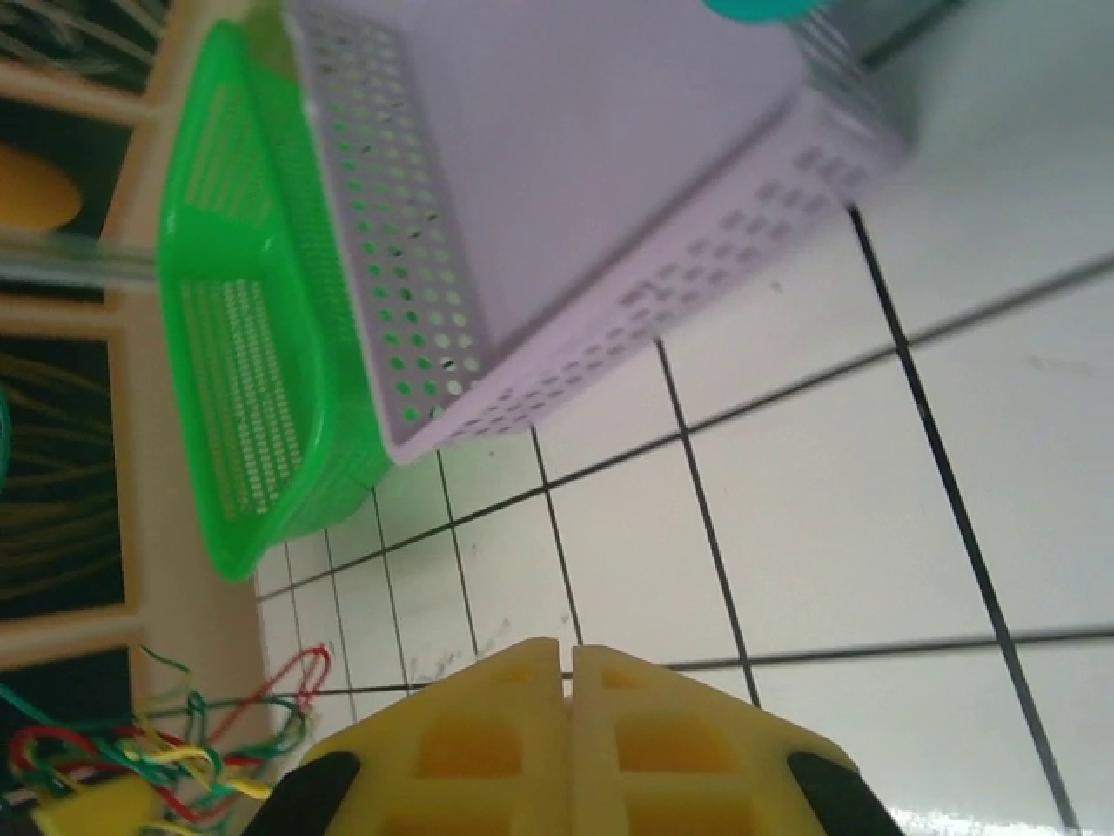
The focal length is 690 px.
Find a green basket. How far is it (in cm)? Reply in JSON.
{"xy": [284, 448], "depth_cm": 59.1}
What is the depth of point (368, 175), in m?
0.406
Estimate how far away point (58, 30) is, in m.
0.533
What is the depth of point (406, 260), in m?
0.395
